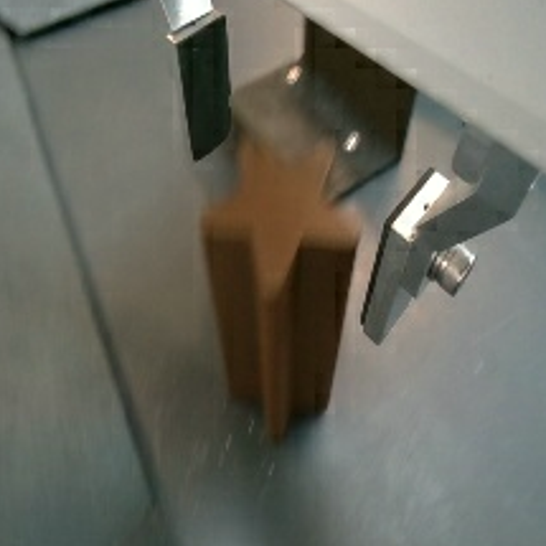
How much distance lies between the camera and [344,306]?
0.149m

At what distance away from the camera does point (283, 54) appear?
1.193ft

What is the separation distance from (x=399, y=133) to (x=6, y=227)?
0.252m

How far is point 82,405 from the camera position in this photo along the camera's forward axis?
18.2 centimetres

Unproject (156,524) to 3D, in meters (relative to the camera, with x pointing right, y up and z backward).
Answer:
(-0.051, -0.083, -0.169)

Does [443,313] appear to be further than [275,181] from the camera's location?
Yes

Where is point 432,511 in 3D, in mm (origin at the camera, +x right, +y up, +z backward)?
(75, -84, -182)

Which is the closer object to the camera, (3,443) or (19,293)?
(3,443)

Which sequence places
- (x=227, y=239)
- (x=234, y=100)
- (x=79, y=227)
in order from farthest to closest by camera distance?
(x=234, y=100) → (x=79, y=227) → (x=227, y=239)

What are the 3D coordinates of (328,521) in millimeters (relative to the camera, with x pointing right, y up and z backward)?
(26, -87, -181)

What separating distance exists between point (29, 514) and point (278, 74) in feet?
0.945

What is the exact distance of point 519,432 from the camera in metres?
0.199

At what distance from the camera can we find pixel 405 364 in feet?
0.716

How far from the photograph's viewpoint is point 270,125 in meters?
0.305

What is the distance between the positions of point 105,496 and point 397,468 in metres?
0.135

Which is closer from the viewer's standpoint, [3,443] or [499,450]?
[3,443]

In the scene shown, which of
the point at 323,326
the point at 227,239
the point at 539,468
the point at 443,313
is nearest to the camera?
the point at 227,239

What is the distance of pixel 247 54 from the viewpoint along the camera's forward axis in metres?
0.365

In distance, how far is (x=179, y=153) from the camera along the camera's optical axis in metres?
0.304

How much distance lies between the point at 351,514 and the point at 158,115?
0.266 meters

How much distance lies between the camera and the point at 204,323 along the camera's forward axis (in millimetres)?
232

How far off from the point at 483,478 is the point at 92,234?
0.836ft

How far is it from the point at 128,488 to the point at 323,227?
0.403 feet
